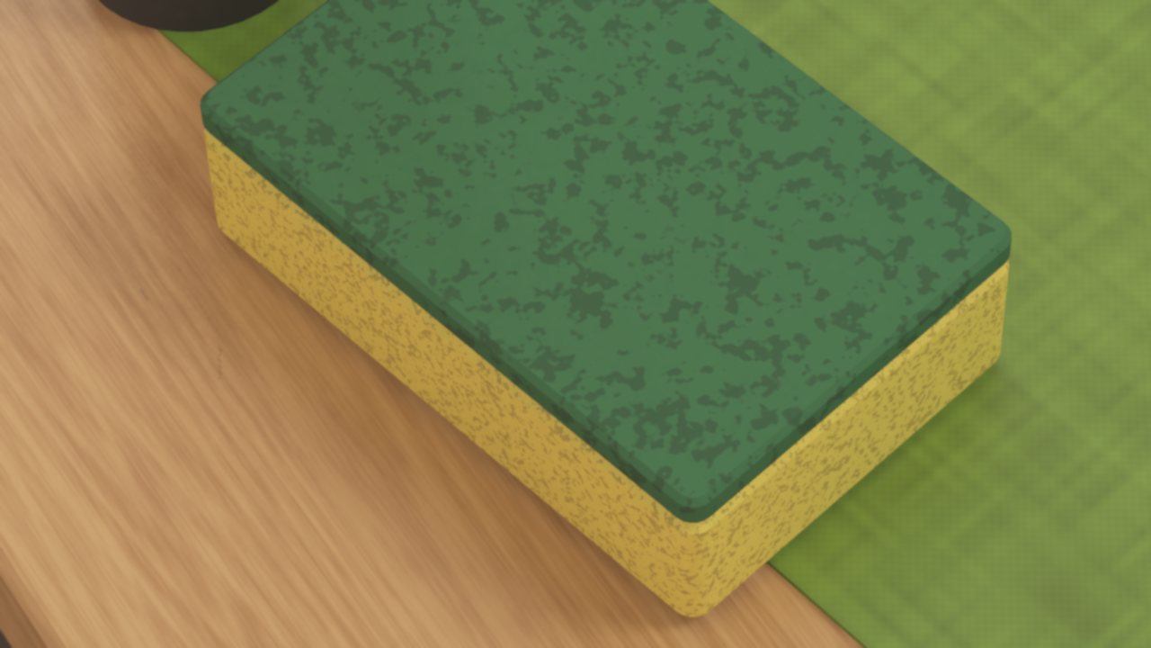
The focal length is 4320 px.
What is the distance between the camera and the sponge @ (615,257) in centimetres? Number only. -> 63.7
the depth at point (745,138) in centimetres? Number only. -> 65.0
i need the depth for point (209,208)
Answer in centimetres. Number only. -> 68.6
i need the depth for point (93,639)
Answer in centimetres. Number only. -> 64.0
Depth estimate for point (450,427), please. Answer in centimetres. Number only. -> 66.1
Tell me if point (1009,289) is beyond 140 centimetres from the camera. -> no
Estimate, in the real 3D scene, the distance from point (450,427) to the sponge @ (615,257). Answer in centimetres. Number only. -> 4.3
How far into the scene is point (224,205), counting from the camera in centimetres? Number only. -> 67.2
